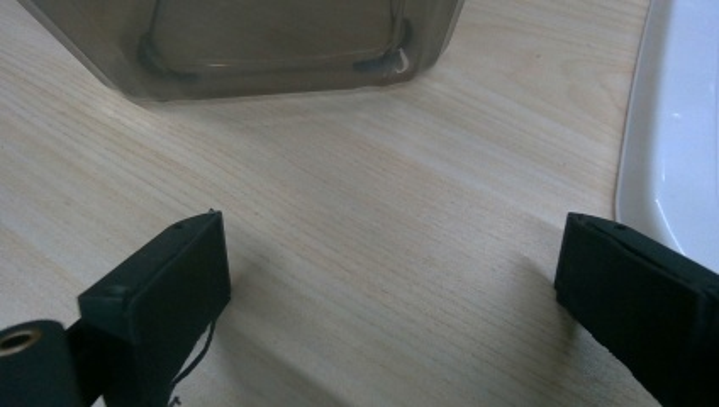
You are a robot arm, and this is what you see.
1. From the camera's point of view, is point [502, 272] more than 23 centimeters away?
No.
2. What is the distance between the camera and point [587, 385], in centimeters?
I'd estimate 9.0 centimeters.
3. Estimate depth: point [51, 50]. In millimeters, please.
Somewhere near 143 millimeters.
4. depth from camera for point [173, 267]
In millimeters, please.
I'd say 64 millimeters.
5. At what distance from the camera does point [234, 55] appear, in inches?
Roughly 5.4 inches from the viewpoint.
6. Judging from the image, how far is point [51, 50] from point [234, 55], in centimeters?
That's roughly 7.5 centimeters.
